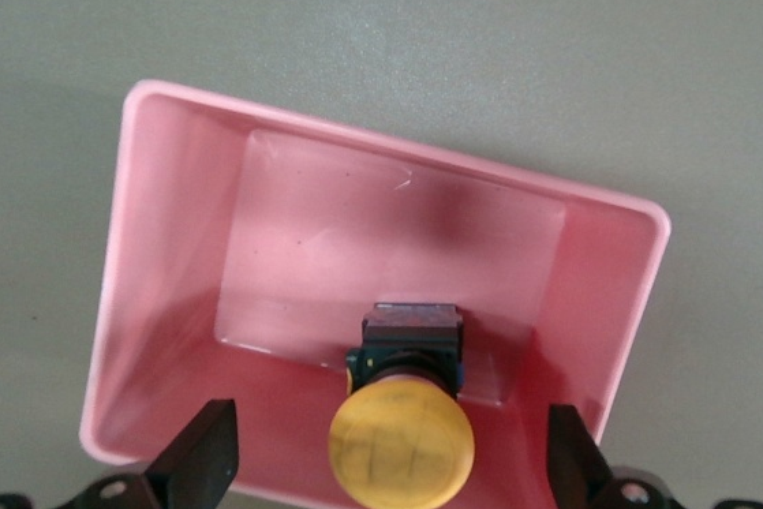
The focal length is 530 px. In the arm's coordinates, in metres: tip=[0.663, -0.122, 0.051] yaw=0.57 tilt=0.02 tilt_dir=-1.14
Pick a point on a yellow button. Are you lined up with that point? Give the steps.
Yellow button: at (401, 448)
Going straight down, the gripper lands at: (397, 416)
Offset right in the image ≈ 0.004 m
Offset up in the image ≈ 0.006 m, after correcting for the viewing angle (in raw pixels, the point is below the landing spot)
Image right, in the arm's axes = (cos(yaw), sin(yaw)) = (cos(0.57), sin(0.57)) = (0.842, 0.540)
Image up, in the arm's axes = (-sin(yaw), cos(yaw)) = (-0.540, 0.842)
Move = offset right × image right + offset up × image up = 0.004 × (0.842, 0.540) + 0.006 × (-0.540, 0.842) = (0.000, 0.007) m
Target = tip + move = (0.663, -0.122) + (0.000, 0.007) = (0.663, -0.115) m
Length of the move = √(0.000² + 0.007²) = 0.007 m
Lined up (within 0.02 m)? 0.007 < 0.02, so yes
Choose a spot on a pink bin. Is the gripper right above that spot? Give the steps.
Pink bin: at (401, 216)
Going straight down, the gripper lands at: (397, 416)
Offset right in the image ≈ 0.001 m
Offset up in the image ≈ 0.057 m
Image right, in the arm's axes = (cos(yaw), sin(yaw)) = (cos(0.57), sin(0.57)) = (0.842, 0.540)
Image up, in the arm's axes = (-sin(yaw), cos(yaw)) = (-0.540, 0.842)
Move = offset right × image right + offset up × image up = 0.001 × (0.842, 0.540) + 0.057 × (-0.540, 0.842) = (-0.030, 0.049) m
Target = tip + move = (0.663, -0.122) + (-0.030, 0.049) = (0.633, -0.073) m
Length of the move = √((-0.030)² + 0.049²) = 0.057 m
Lined up (within 0.02 m)? 0.057 ≥ 0.02, so no
